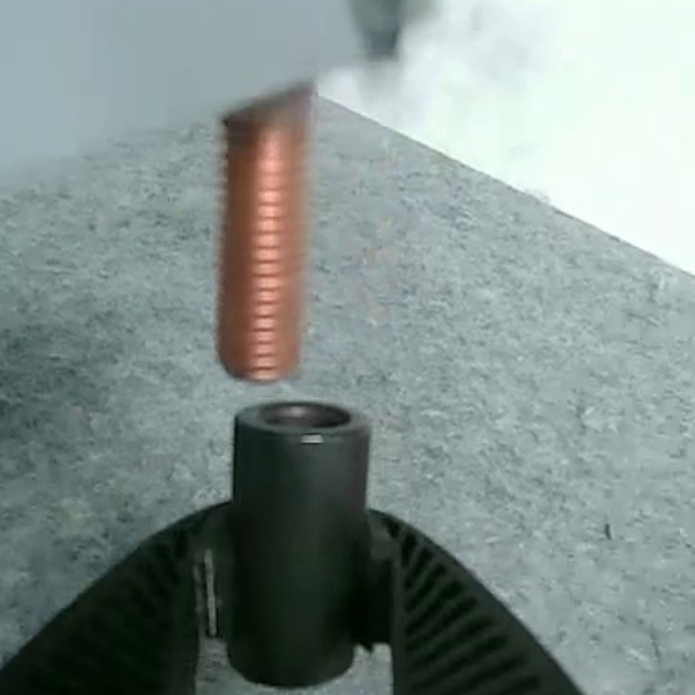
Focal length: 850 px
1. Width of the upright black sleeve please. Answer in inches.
About 0.8 in
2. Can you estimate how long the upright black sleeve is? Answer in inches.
About 1.7 in
